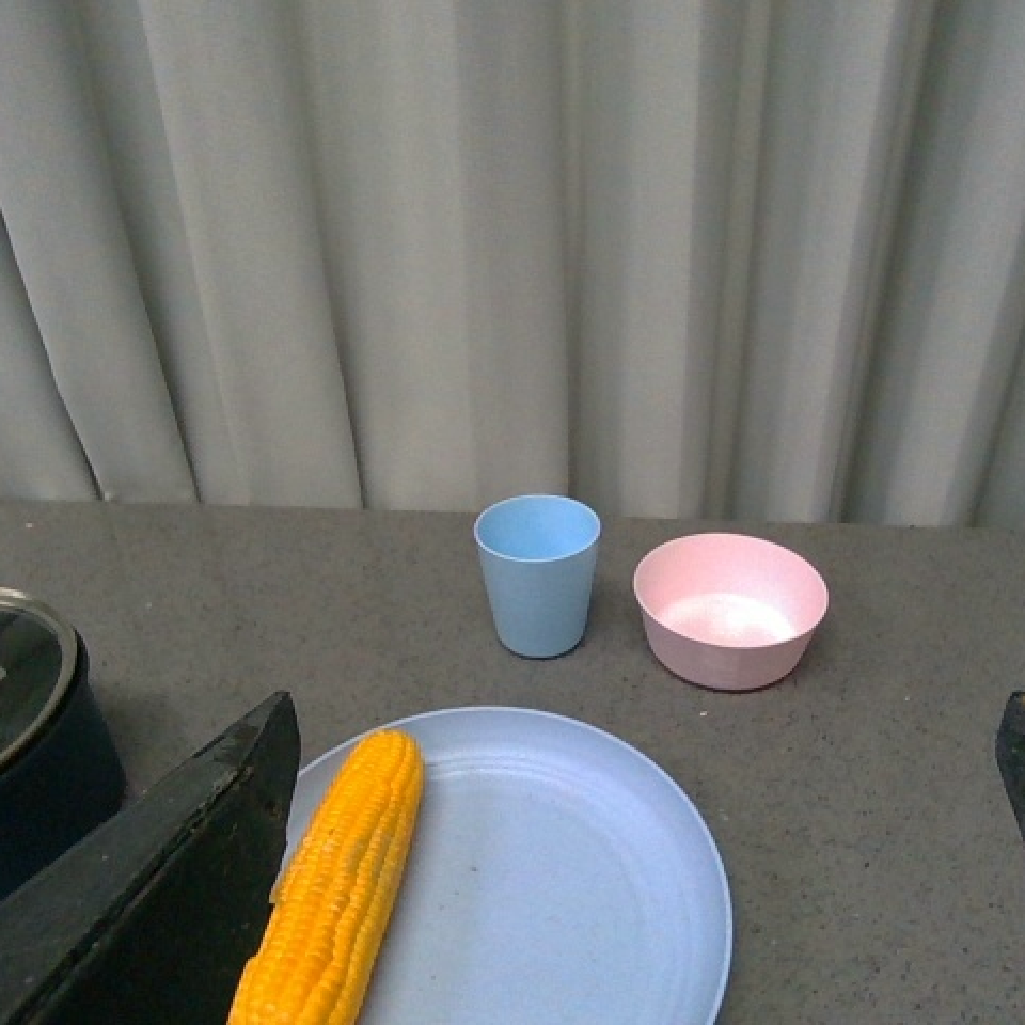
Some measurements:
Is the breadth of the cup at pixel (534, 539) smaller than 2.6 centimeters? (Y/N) N
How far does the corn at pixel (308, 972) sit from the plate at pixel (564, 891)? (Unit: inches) 4.9
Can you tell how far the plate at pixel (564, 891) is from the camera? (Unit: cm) 38.8
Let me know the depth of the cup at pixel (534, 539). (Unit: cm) 56.0
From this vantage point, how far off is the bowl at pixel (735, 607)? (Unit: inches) 22.6
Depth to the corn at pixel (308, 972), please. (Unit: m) 0.305
